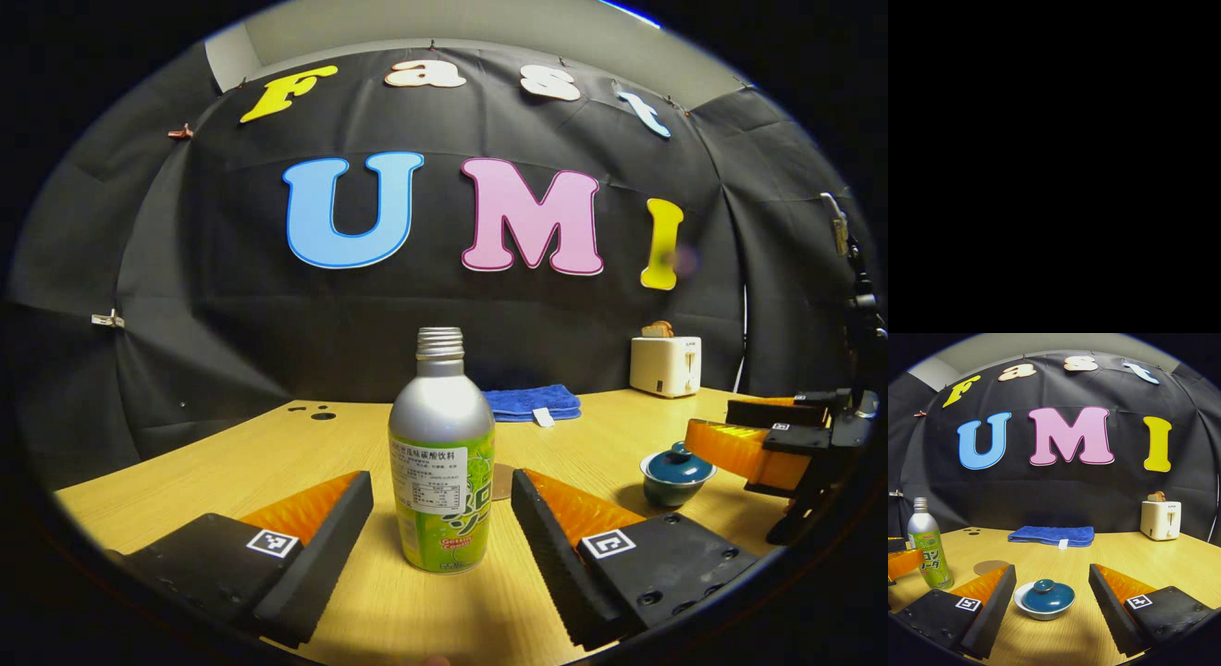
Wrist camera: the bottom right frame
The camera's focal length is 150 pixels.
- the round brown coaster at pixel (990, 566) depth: 33.0 cm
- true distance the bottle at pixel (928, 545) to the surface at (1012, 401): 80.7 cm
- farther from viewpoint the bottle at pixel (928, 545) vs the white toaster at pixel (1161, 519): The white toaster
